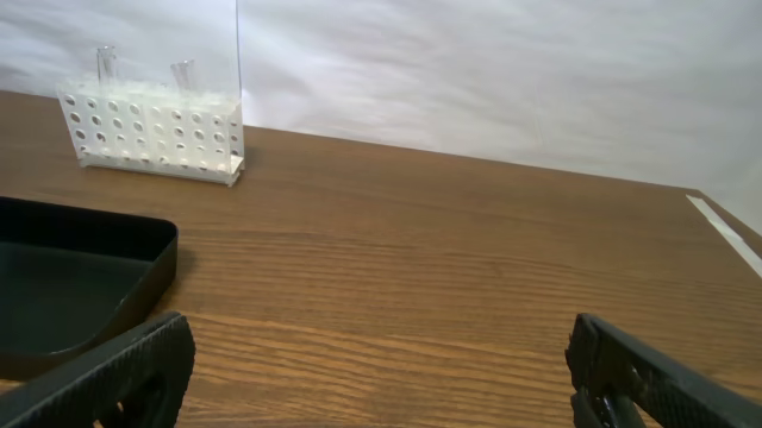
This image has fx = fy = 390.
So is the black tray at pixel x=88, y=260 left of the fingers, or right of them? Tell me briefly.
Answer:
Should be left.
What advance is still needed to bring the fingertips level with the black tray in m? Tell me briefly.
Answer:
I'd say 0.167 m.
